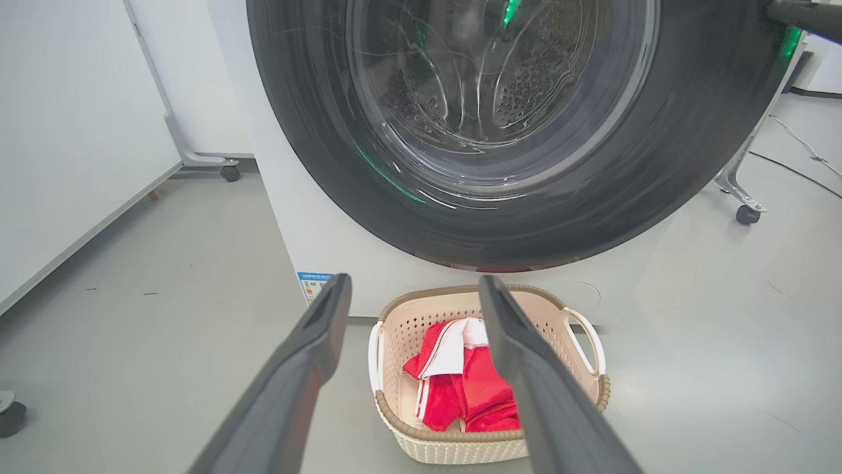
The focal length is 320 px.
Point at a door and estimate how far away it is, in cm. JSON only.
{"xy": [513, 132], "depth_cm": 41.0}
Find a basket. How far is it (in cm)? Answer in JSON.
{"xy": [454, 436], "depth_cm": 33.6}
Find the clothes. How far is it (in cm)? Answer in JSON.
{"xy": [460, 388], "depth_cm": 44.6}
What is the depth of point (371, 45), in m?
0.354
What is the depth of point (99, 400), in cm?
50.9
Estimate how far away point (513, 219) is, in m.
0.407
